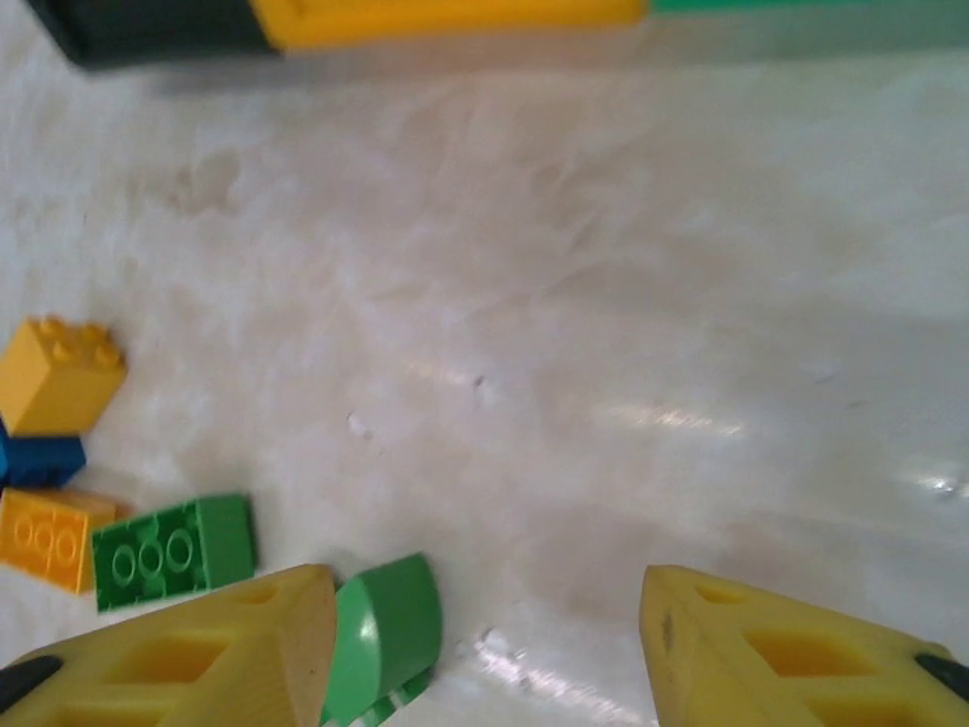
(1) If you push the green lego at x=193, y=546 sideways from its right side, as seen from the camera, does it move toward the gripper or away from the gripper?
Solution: Away from the gripper.
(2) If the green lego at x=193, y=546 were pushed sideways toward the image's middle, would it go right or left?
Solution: Right.
